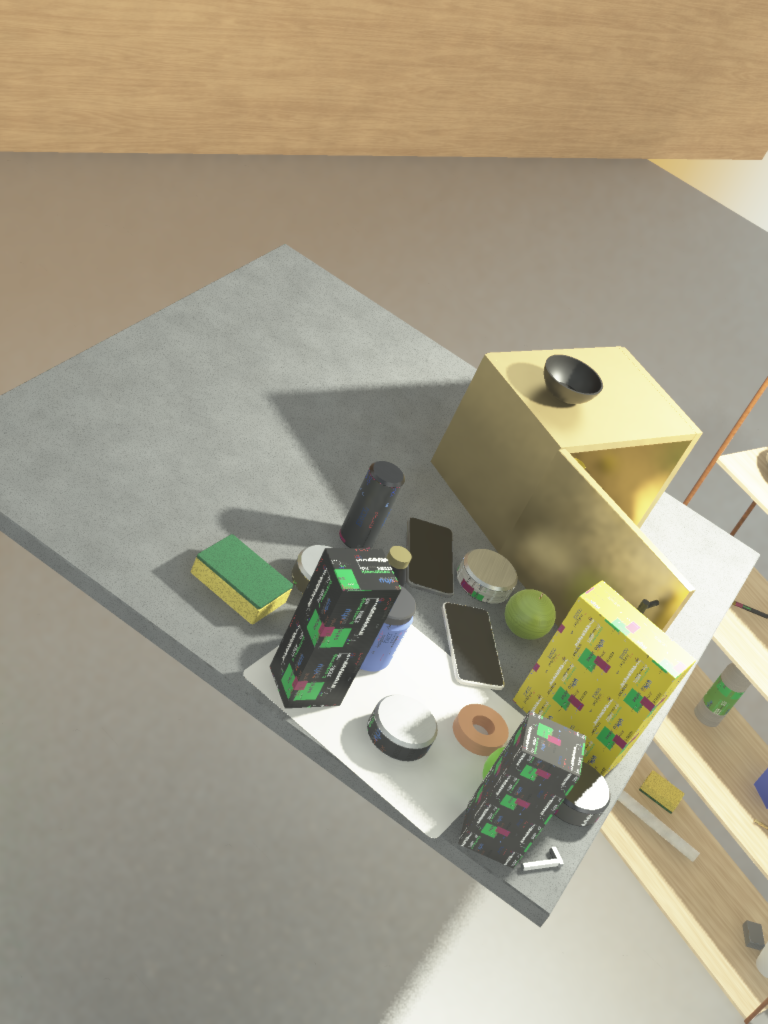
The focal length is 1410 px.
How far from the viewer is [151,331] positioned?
2235mm

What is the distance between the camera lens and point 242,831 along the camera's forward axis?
273.2 cm

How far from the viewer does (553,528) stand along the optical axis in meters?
2.033

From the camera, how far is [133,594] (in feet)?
5.914

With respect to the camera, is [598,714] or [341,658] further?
[598,714]

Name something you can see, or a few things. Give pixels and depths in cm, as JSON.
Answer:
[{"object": "hex key", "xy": [545, 863], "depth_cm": 171.1}, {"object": "sponge", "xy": [241, 578], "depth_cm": 184.4}]

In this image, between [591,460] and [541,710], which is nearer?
[541,710]

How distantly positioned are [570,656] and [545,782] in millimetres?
260

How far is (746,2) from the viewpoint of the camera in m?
5.676

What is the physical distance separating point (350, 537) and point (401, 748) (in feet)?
1.239

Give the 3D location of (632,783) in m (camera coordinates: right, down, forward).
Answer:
(0.563, 0.615, 3.208)

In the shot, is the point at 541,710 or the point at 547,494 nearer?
the point at 541,710

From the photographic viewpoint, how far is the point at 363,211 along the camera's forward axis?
15.661 ft

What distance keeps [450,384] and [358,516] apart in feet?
1.732

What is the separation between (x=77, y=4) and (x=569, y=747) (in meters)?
3.135

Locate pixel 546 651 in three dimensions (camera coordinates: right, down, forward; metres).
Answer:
(0.212, 0.182, 1.848)

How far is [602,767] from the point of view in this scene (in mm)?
1852

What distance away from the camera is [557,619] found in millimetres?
2057
